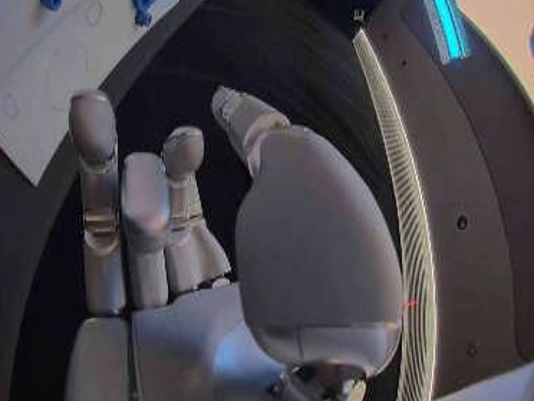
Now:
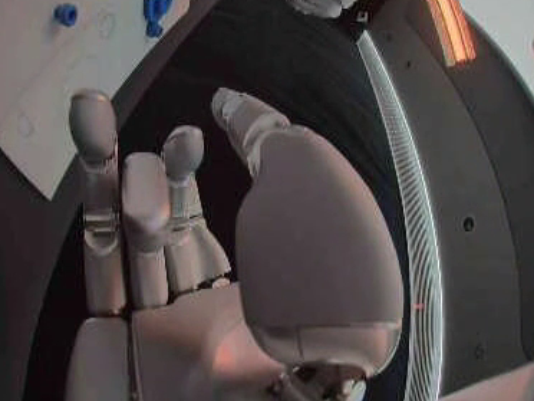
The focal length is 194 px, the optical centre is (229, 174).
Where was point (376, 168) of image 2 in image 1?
[372, 168]
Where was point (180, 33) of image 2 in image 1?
[171, 23]
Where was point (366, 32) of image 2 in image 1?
[362, 30]
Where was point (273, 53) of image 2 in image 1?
[268, 49]
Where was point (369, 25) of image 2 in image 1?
[365, 23]
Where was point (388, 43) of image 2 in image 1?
[384, 42]
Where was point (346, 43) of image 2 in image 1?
[343, 42]
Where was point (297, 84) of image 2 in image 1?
[292, 79]
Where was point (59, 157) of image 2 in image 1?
[46, 142]
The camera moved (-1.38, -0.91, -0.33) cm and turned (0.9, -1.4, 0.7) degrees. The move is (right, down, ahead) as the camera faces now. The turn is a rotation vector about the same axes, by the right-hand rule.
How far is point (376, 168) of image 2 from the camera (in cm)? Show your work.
Same point in image 1: (372, 168)
Lens distortion: too large to triangulate
Depth ≈ 123.2 cm
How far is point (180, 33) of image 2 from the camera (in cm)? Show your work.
Same point in image 1: (171, 23)
Lens distortion: too large to triangulate
Depth ≈ 41.9 cm
